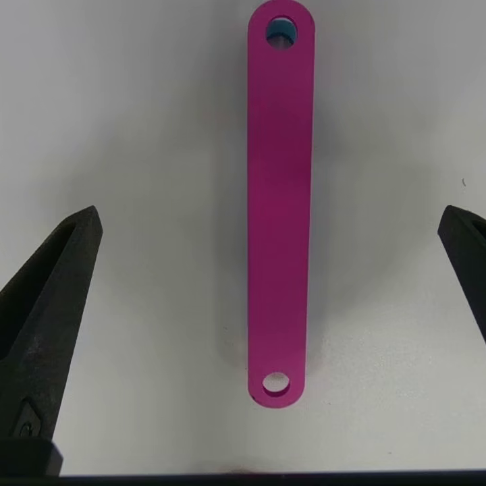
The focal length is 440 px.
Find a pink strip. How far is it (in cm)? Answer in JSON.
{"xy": [279, 209], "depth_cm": 13.3}
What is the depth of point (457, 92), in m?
0.147
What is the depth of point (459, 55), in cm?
14.5
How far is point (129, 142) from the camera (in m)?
0.148
